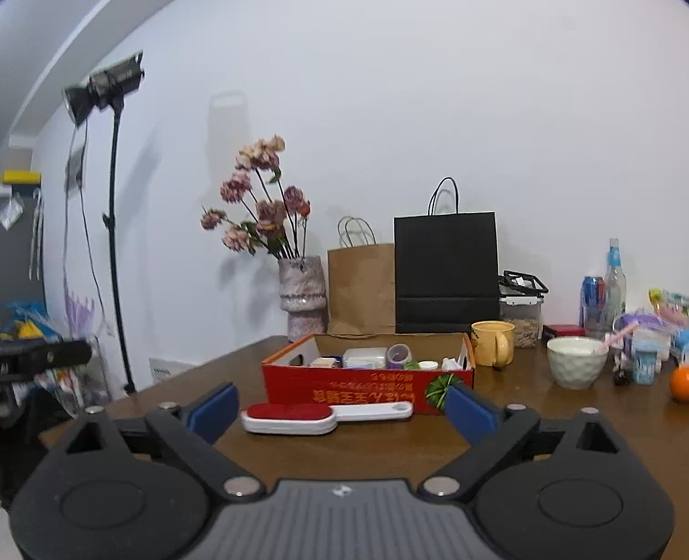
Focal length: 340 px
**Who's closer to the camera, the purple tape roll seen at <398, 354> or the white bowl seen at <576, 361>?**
the white bowl

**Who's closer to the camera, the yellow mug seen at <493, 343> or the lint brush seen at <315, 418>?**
the lint brush

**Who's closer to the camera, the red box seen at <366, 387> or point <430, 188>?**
the red box seen at <366, 387>

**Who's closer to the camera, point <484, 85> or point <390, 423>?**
point <390, 423>

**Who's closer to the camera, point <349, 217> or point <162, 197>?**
point <349, 217>

